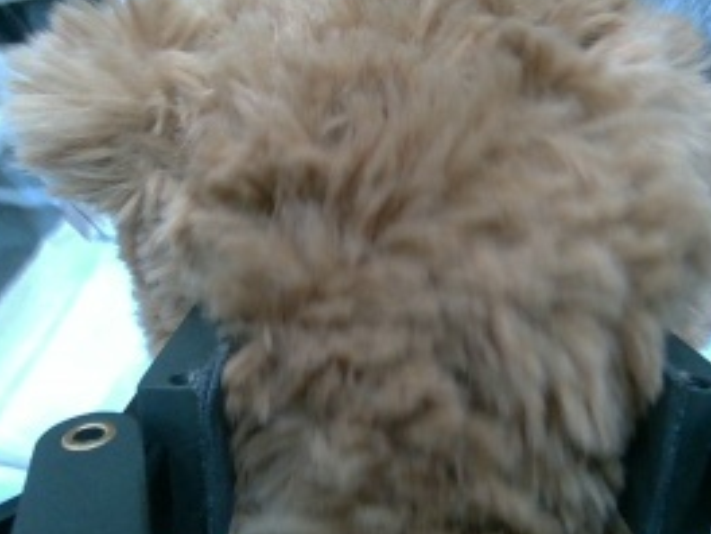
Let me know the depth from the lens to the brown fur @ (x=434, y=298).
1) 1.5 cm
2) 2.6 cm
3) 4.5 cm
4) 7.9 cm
4

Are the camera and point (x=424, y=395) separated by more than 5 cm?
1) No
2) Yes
2

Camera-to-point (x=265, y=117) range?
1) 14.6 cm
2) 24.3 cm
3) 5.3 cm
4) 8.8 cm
4

